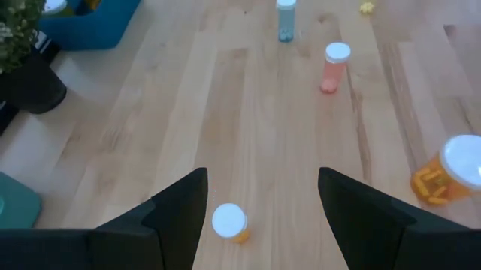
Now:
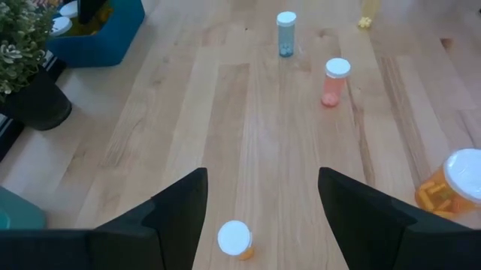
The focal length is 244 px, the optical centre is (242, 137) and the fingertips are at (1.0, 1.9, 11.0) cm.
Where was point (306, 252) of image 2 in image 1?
[300, 237]
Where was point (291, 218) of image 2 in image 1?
[287, 204]
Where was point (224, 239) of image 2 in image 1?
[218, 221]
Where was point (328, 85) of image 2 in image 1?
[327, 71]
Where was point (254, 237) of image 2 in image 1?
[249, 221]
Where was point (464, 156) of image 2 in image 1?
[462, 142]
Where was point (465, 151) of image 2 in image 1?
[463, 138]
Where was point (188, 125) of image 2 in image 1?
[184, 111]
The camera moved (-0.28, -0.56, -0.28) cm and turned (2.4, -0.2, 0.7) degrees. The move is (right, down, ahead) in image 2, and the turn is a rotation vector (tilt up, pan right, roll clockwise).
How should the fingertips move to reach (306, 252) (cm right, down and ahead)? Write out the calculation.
Match in image 1: (300, 237)
Lens distortion: small
Without the rotation = (300, 237) rotated by (-2.4, 0.2, -0.7) degrees = (303, 249)
Parallax in x = 303 - 306 = -3 px, too small to triangulate
Estimated depth ≈ 23.2 cm
Right of the camera = (x - centre x) * depth / focal length = (306 - 242) * 23.2 / 244 = 6.1 cm
Down from the camera = (y - centre y) * depth / focal length = (252 - 137) * 23.2 / 244 = 10.9 cm
Offset = (right, down, depth) - fingertips = (6.1, 10.9, 23.2) - (1.0, 1.9, 11.0) = (5.1, 9.0, 12.2) cm
Between the fingers? no
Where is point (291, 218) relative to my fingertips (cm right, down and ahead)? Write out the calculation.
Match in image 1: (287, 204)
Lens distortion: small
Without the rotation = (287, 204) rotated by (-2.4, 0.2, -0.7) degrees = (289, 215)
Parallax in y = 215 - 218 = -3 px, too small to triangulate
Estimated depth ≈ 25.1 cm
Right of the camera = (x - centre x) * depth / focal length = (291 - 242) * 25.1 / 244 = 5.0 cm
Down from the camera = (y - centre y) * depth / focal length = (218 - 137) * 25.1 / 244 = 8.3 cm
Offset = (right, down, depth) - fingertips = (5.0, 8.3, 25.1) - (1.0, 1.9, 11.0) = (4.0, 6.4, 14.1) cm
Between the fingers? no
